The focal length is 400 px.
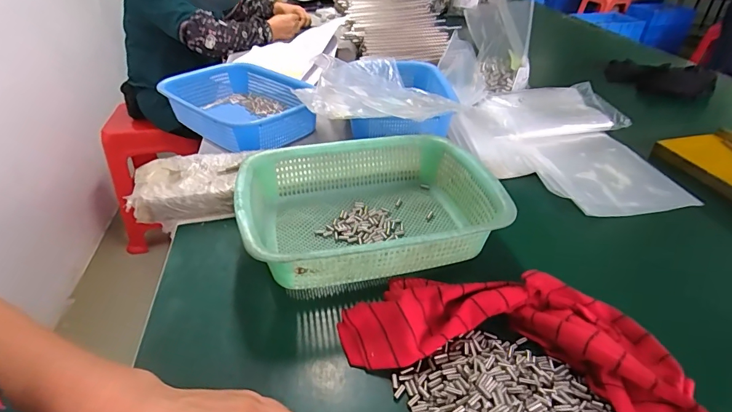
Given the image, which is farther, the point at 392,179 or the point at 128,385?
the point at 392,179

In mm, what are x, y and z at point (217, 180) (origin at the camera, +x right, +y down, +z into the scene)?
(-205, -35, 556)

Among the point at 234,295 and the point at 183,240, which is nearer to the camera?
the point at 234,295

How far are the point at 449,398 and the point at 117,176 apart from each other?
147.3cm

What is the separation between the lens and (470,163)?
52.3 centimetres

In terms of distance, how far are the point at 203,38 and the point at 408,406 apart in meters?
1.078

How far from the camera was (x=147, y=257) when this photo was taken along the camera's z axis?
5.113ft

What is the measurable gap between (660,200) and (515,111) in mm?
289

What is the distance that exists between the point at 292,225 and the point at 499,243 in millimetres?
267

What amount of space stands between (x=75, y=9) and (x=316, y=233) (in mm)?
1877

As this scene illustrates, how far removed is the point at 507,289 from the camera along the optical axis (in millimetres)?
406

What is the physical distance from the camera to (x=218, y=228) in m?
0.533

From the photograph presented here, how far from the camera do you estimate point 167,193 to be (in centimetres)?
52.7

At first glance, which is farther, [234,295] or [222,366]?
[234,295]

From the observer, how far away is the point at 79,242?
157.9 centimetres

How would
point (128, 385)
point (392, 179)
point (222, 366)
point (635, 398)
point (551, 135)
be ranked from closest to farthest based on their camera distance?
point (128, 385) < point (635, 398) < point (222, 366) < point (392, 179) < point (551, 135)

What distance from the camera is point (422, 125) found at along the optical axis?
2.249 ft

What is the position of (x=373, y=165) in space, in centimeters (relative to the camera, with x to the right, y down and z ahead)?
(1.0, -5.8, 58.0)

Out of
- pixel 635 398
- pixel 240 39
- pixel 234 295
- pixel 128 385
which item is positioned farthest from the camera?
pixel 240 39

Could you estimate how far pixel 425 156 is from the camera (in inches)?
22.90

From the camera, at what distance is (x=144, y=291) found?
1.543 metres

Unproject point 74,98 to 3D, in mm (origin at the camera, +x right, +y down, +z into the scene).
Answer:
(-1228, -454, 1693)

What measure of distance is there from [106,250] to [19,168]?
0.462m
